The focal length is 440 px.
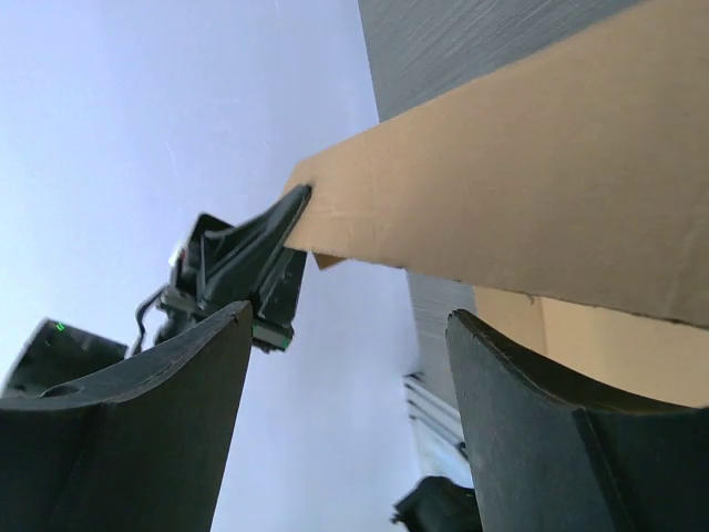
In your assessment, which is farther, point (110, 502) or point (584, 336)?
point (584, 336)

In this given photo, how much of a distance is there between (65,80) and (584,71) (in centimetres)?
66.3

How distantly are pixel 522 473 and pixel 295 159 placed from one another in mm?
631

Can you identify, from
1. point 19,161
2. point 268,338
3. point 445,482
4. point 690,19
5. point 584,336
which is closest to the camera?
point 690,19

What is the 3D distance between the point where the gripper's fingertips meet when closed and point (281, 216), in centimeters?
10.1

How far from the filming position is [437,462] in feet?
2.276

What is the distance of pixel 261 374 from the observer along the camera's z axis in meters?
0.672

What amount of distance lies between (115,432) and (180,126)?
62.4 centimetres

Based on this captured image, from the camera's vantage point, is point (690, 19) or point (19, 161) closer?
point (690, 19)

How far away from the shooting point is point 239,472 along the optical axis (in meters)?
0.667

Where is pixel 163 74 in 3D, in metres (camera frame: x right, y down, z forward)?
(-0.269, -0.266, 0.599)

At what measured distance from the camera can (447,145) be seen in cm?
13.7

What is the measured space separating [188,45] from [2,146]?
27.2 centimetres

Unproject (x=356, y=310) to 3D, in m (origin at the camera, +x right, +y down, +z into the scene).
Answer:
(0.000, 0.075, 0.717)

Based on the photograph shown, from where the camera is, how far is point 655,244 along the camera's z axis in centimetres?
7.2

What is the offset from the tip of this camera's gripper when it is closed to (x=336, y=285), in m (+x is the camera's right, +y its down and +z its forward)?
(-0.030, 0.014, 0.554)

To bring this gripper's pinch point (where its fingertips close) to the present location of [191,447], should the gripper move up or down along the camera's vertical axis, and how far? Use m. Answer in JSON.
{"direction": "down", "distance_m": 0.023}

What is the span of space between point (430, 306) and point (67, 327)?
17.50 inches

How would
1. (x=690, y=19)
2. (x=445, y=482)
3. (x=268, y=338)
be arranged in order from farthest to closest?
1. (x=445, y=482)
2. (x=268, y=338)
3. (x=690, y=19)

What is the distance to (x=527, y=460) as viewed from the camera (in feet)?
0.269

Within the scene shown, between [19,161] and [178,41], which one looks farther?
[178,41]

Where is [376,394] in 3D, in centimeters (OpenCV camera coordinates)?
(3.4, 21.9, 74.0)

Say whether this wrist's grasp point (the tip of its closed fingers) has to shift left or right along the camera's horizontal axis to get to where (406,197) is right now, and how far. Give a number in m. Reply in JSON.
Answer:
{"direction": "right", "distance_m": 0.020}

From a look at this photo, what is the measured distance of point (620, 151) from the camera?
83 mm

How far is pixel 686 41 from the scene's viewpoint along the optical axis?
7.9cm

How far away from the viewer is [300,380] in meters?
0.694

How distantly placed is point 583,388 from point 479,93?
9.0 centimetres
